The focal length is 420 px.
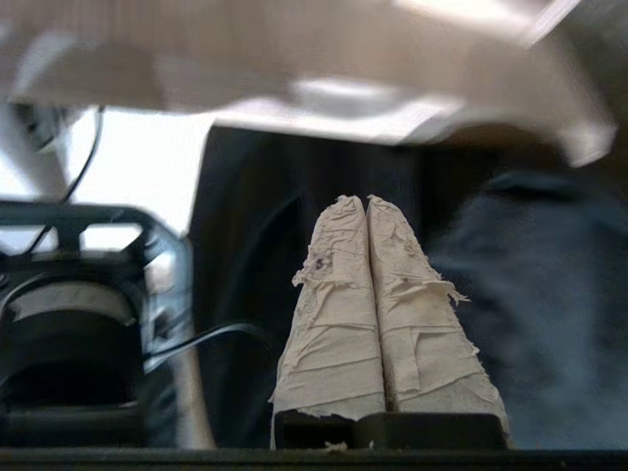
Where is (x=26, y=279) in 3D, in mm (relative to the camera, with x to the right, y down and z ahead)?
(-180, 28, 266)

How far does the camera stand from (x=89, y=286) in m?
0.269

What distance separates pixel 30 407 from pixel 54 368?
0.023 meters

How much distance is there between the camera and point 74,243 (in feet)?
0.937

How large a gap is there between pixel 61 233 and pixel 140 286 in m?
0.061

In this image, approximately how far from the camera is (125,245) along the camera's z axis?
0.297 meters

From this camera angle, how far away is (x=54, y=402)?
22.1 centimetres

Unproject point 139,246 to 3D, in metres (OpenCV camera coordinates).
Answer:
(-0.124, 0.008, 0.300)

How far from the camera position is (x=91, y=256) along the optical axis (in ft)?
0.949

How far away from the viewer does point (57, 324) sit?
0.235 m

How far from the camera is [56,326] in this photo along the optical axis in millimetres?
233

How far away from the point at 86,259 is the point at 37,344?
0.076m

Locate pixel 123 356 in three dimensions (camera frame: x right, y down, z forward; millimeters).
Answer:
(-109, 69, 241)

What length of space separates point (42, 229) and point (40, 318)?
2.76 inches

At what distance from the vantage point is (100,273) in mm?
282

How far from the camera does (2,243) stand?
0.274m

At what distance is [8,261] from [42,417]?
0.412 ft

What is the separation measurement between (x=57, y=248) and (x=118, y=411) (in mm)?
131
